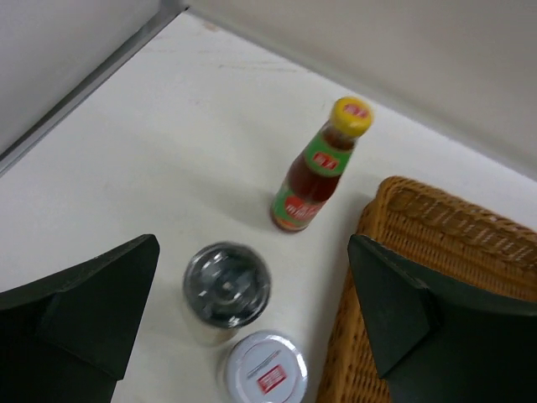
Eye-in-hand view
Q1. How far should you strafe to line up with the spice jar at [226, 283]?
(1) 2.0 centimetres to the right (2) 2.0 centimetres to the left
A1. (2)

Q2. which closer to fingertip, the red sauce bottle at [315, 171] or the adjacent wicker tray at [448, 234]
(1) the adjacent wicker tray (2) the red sauce bottle
A2. (2)

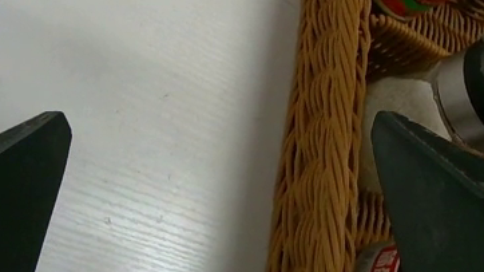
Q3. How far should you strafe to line up with the adjacent wicker tray at [349, 46]?
(1) 6.2 centimetres to the right (2) 6.2 centimetres to the left
A3. (1)

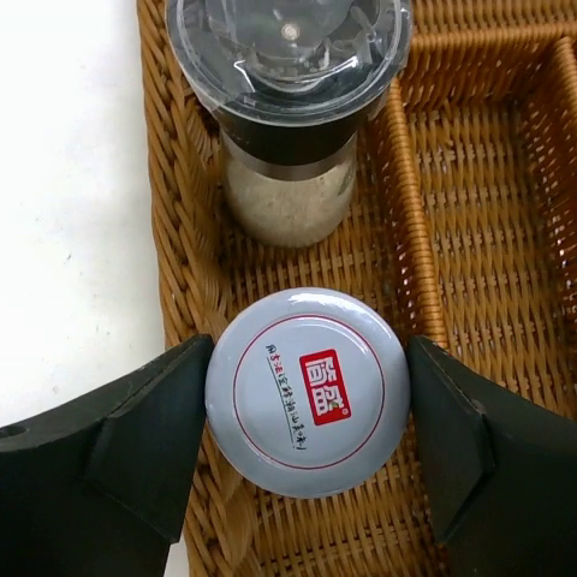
Q4. How far should you strafe to line up with the adjacent wicker tray at [486, 237]?
(1) 9.0 centimetres to the left (2) 9.0 centimetres to the right
A4. (2)

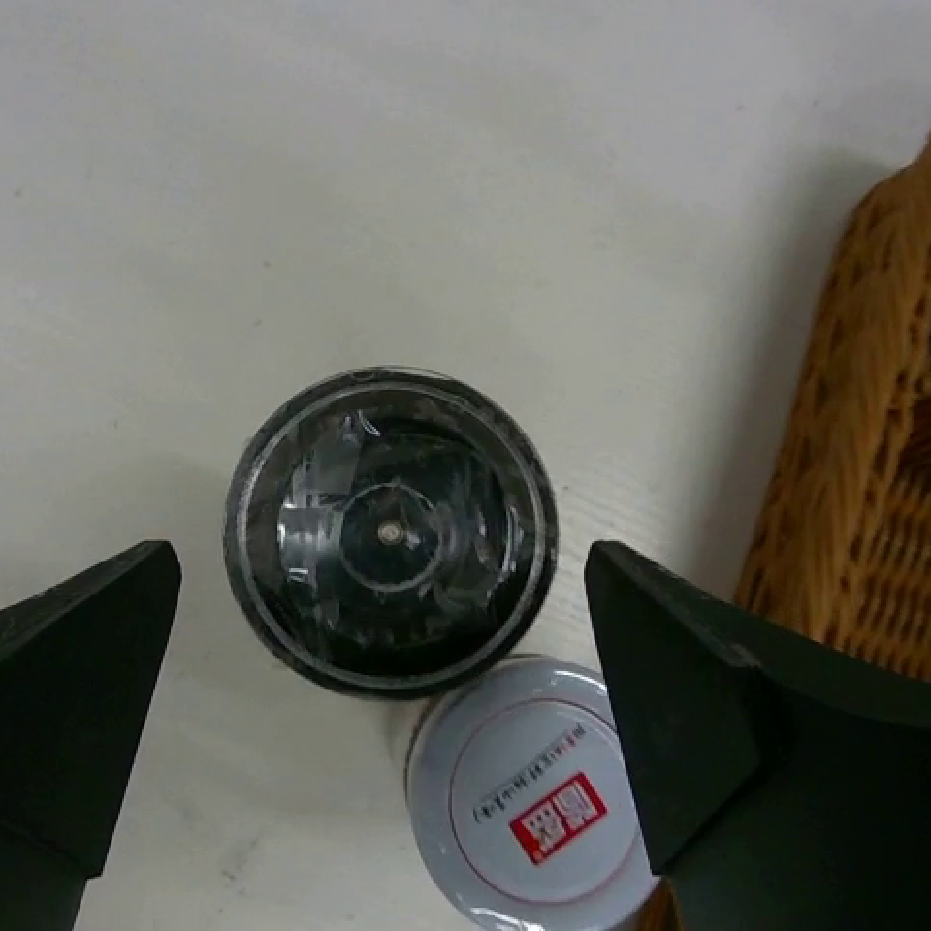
Q5. How far should you strafe to line up with the adjacent wicker tray at [893, 553]?
(1) 18.2 centimetres to the right (2) 18.2 centimetres to the left
A5. (1)

